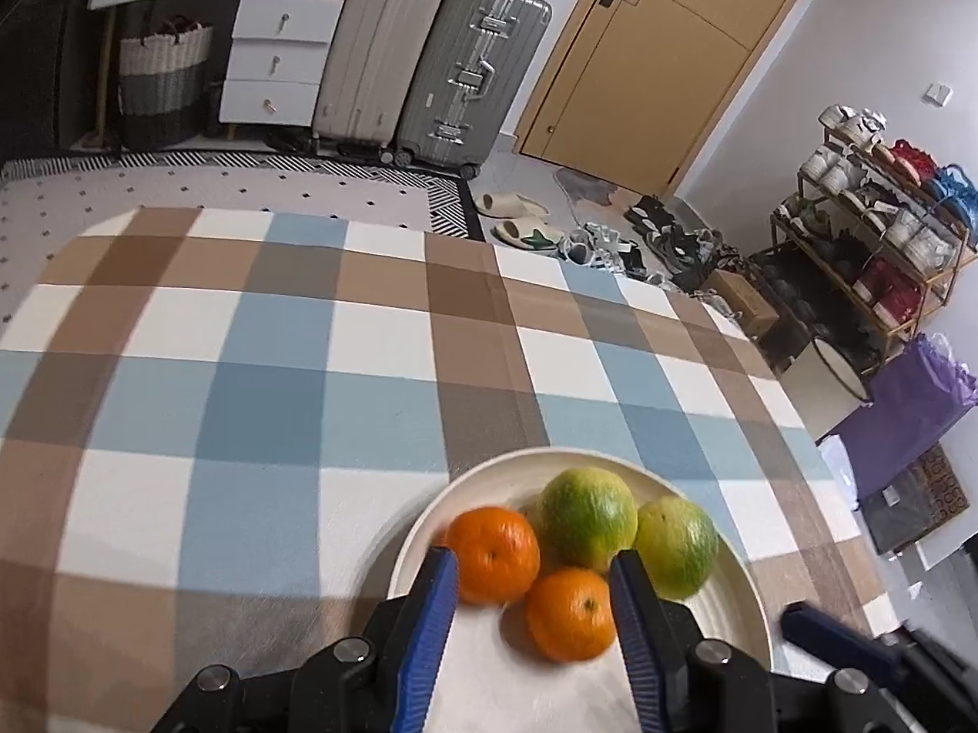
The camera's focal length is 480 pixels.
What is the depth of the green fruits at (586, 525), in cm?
21.6
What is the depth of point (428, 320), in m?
0.310
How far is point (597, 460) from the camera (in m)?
0.255
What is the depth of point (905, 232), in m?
1.014
